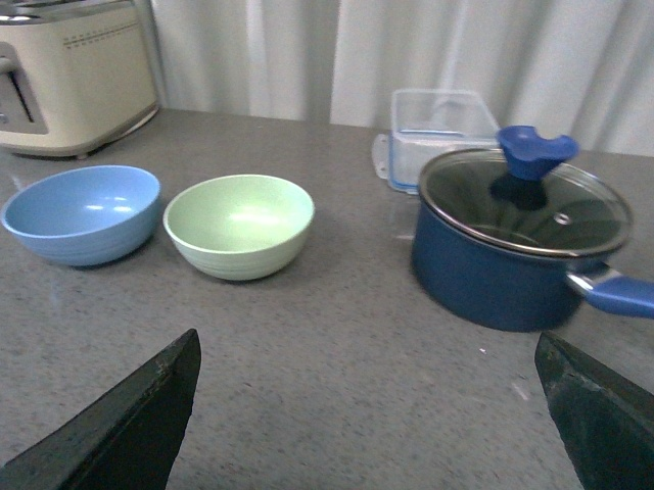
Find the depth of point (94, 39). roughly 55.6 cm
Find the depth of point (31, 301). roughly 35.0 cm
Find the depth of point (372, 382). roughly 29.3 cm
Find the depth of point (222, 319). roughly 33.9 cm
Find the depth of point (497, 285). roughly 30.5 cm
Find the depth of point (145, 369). roughly 8.3 cm
